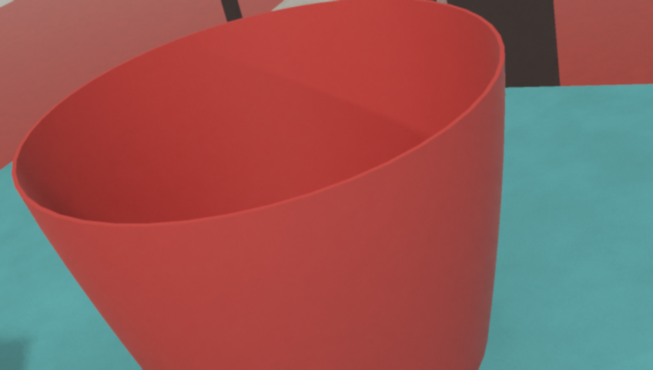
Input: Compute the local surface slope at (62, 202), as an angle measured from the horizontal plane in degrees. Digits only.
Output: 83
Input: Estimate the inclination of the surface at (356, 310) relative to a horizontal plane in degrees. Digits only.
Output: 81
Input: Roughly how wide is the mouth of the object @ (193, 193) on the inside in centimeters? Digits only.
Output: 17.8
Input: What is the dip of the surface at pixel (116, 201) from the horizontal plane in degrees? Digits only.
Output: 81
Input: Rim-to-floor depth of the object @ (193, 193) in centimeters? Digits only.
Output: 11.9
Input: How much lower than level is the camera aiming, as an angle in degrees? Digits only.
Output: 29
